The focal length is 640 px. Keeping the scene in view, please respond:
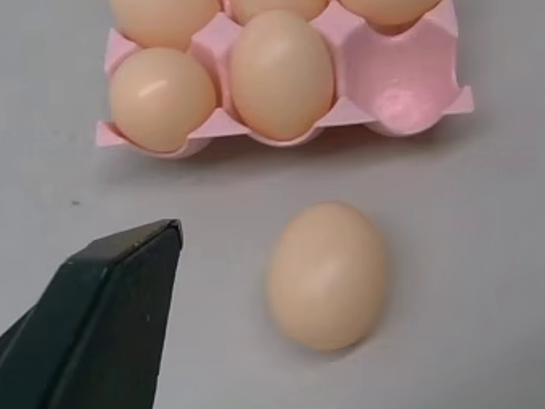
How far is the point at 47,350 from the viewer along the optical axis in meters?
0.07

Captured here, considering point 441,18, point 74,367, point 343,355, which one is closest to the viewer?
point 74,367

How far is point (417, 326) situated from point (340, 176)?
2.57 inches

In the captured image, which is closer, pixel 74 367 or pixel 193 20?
pixel 74 367

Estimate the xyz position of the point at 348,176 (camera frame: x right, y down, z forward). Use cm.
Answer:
(2.9, -1.0, 23.6)

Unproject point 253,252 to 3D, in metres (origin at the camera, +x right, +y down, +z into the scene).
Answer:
(-0.006, 0.017, 0.223)

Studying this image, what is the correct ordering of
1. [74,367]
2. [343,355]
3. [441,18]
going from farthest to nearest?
1. [441,18]
2. [343,355]
3. [74,367]

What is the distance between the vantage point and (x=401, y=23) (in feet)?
0.80

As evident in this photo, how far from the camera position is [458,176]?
22.9cm

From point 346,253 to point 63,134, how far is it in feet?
0.47

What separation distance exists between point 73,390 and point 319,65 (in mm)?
177

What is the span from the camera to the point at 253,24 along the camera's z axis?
0.746 feet

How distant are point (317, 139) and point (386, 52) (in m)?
0.04

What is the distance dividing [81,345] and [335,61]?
0.19 metres

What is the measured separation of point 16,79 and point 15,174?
0.06 meters

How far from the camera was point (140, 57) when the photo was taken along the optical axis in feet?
0.74

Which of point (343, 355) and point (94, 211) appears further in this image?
point (94, 211)

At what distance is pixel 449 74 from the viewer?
0.23 meters

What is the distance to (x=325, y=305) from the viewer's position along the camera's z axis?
0.18 m

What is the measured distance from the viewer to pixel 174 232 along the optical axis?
9.8 cm

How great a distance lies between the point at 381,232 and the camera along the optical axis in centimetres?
22.0

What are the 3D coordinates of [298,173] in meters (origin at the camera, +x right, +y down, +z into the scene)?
(0.010, -0.012, 0.241)
